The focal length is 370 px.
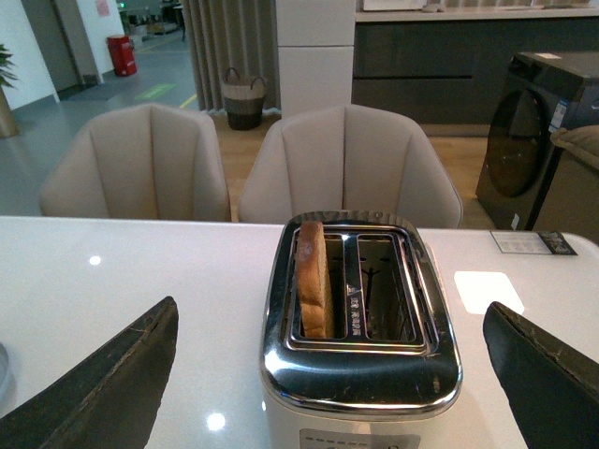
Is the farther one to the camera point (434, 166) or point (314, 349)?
point (434, 166)

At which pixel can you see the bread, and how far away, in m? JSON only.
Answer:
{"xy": [311, 282], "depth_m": 0.302}

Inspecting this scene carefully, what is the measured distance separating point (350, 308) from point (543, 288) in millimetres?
462

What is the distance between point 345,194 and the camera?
930 millimetres

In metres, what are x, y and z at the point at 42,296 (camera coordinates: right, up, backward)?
(-0.425, -0.112, -0.611)

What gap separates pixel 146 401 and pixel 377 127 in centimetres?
88.3

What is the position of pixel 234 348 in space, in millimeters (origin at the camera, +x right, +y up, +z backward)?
(-90, -167, -516)

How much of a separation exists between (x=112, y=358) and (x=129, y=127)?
1.00 metres

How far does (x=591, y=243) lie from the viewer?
703 mm

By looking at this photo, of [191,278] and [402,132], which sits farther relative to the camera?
[402,132]

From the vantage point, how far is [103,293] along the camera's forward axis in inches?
24.27

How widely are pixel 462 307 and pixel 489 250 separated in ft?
0.58

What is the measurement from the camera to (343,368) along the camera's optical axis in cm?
26.4

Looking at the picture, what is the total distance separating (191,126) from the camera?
92.1cm

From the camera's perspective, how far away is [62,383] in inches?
2.68

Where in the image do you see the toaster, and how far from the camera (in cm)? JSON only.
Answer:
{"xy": [360, 338], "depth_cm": 28.6}

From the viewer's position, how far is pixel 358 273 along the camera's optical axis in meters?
0.35

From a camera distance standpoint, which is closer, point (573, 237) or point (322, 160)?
point (573, 237)

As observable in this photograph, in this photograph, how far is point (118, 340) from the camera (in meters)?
0.08
